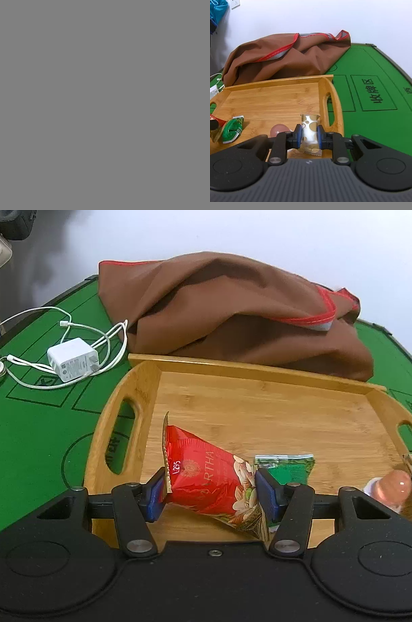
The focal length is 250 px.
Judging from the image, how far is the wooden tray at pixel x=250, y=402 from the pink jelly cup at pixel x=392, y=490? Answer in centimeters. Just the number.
17.9

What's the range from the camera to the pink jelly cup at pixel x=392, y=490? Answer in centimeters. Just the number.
17.7

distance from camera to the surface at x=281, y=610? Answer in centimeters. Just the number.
3.8

